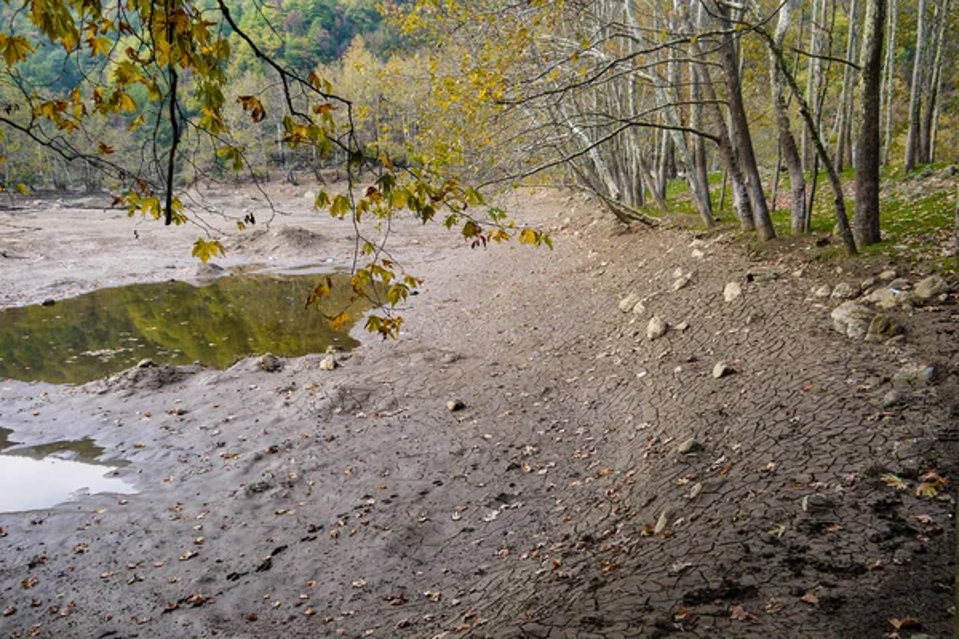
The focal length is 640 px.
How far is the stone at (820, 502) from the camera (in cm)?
441.4
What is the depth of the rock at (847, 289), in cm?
797.7
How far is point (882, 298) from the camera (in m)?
7.305
